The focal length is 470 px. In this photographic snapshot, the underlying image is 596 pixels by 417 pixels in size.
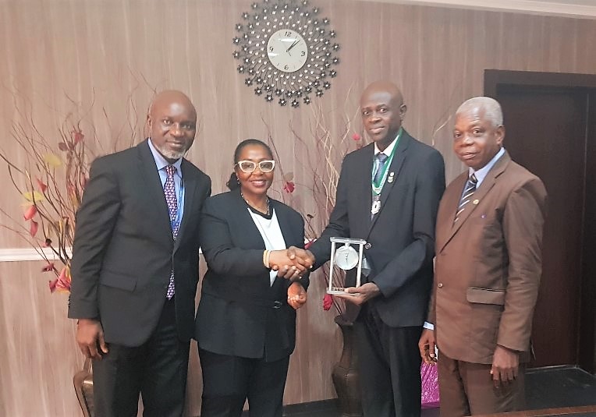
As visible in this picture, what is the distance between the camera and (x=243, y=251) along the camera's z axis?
1729mm

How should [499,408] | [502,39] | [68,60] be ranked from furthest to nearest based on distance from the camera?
[502,39] → [68,60] → [499,408]

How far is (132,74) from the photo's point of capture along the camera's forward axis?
8.32 feet

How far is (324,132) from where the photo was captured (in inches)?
110

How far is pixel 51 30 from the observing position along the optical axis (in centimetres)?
245

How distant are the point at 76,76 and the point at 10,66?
31 centimetres

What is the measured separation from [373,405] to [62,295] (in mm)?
1740

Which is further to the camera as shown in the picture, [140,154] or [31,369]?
[31,369]

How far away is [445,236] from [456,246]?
0.07m

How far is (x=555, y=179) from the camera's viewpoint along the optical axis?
3270 mm

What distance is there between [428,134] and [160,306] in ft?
6.45

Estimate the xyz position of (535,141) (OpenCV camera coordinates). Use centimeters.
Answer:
(162, -46, 321)

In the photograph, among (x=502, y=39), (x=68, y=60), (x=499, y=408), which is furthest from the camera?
(x=502, y=39)

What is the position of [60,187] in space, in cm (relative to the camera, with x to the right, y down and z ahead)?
(-127, -11, 253)

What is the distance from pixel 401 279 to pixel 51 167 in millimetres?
1906

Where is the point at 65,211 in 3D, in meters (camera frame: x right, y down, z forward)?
(-1.24, 0.02, 2.52)

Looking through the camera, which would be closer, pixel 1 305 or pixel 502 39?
pixel 1 305

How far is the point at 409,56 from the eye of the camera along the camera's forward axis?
2.89 metres

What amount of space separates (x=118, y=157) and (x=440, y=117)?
6.55 ft

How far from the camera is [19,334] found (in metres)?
2.56

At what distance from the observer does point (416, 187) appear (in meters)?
1.82

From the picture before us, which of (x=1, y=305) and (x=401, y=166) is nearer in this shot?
(x=401, y=166)

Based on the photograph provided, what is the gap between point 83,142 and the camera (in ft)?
8.24
